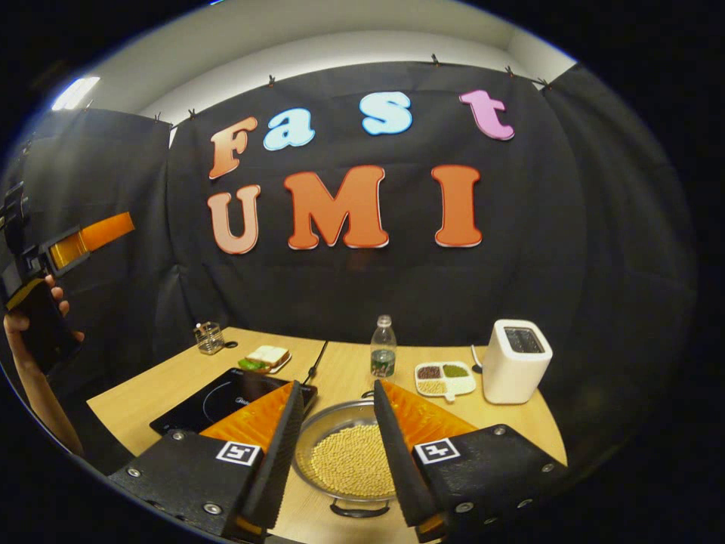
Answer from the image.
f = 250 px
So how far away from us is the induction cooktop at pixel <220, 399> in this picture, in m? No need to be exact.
0.37 m

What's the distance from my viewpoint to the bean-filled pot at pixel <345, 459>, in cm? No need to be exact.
30 cm

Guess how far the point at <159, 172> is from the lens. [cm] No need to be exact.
76 cm

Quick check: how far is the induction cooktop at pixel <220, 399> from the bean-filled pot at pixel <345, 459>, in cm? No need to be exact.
28 cm

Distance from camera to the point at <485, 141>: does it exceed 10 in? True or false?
true

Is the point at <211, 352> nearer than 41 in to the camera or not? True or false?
true

